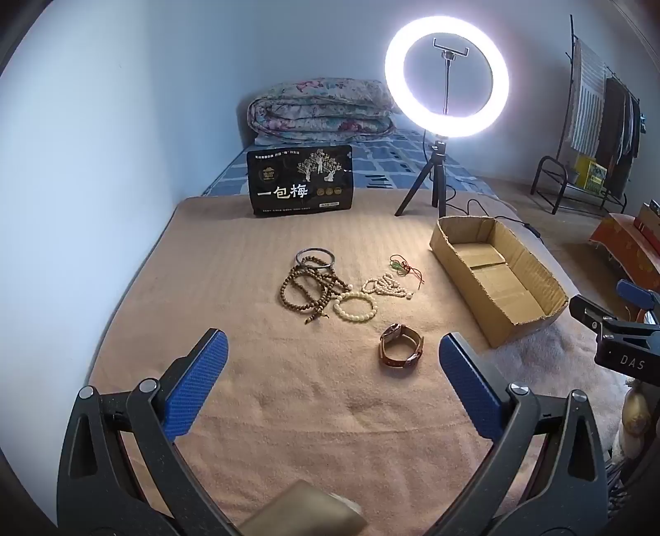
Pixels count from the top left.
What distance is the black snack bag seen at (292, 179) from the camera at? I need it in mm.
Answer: Somewhere near 540 mm.
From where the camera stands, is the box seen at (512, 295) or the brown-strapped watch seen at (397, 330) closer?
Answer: Pretty sure it's the brown-strapped watch.
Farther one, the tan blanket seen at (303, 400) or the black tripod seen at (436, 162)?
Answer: The black tripod is further away.
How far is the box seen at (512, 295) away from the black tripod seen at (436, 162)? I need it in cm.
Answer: I'd say 31.2 cm.
